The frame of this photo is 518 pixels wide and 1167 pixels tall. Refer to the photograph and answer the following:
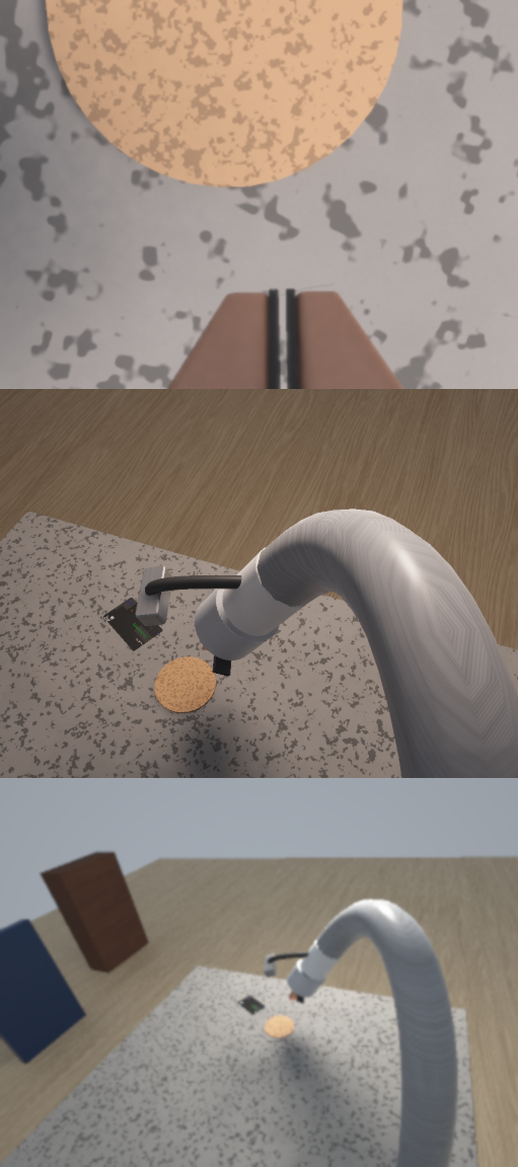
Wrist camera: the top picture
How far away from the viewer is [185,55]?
0.199 metres

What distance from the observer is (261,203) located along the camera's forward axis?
0.211 m

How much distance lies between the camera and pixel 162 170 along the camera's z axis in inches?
8.03

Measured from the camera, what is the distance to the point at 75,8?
0.640 ft

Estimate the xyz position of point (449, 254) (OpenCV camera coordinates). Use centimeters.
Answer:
(5.2, 1.6, 21.8)

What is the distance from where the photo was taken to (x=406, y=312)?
22.0 centimetres

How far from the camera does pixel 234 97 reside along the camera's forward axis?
7.93 inches

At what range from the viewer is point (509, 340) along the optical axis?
0.735 ft

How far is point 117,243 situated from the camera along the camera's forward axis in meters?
0.211

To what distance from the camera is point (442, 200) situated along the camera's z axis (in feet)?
0.704
